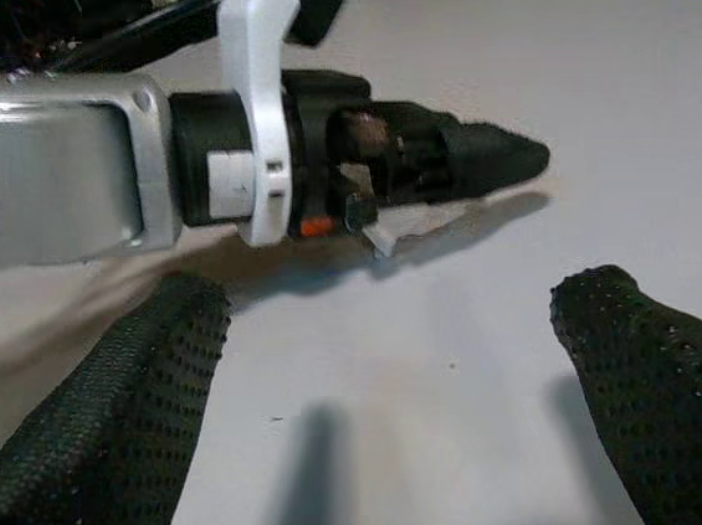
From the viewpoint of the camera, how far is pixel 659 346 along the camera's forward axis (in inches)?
2.75

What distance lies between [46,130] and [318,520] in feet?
0.391

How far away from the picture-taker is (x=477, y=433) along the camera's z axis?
133 millimetres

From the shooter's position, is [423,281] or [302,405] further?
[423,281]

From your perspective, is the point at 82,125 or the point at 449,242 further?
the point at 449,242

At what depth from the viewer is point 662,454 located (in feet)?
0.232

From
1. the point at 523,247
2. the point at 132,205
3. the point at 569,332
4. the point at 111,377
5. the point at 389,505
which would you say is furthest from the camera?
the point at 523,247

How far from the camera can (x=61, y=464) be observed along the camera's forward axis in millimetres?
55

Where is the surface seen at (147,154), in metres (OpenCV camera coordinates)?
(-0.058, -0.031, 0.143)

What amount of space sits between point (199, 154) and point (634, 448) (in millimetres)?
135

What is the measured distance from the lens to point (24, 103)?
0.414 feet

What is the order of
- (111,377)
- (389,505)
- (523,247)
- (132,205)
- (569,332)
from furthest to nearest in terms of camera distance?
(523,247), (132,205), (389,505), (569,332), (111,377)

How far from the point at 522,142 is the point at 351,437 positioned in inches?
4.90

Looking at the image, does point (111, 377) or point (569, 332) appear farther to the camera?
point (569, 332)

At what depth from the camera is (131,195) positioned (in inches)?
5.78

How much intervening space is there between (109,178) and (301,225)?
0.061m

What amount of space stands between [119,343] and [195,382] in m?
0.018

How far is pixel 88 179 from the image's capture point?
136mm

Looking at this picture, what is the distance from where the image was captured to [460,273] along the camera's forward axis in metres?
0.188

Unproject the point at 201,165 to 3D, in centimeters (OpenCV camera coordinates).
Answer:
(-4.6, -3.0, 15.6)

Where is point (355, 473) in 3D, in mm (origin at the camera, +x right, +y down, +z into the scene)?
(1, 55, 133)

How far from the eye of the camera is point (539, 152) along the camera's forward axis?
0.627ft

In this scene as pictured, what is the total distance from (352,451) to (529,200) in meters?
0.129
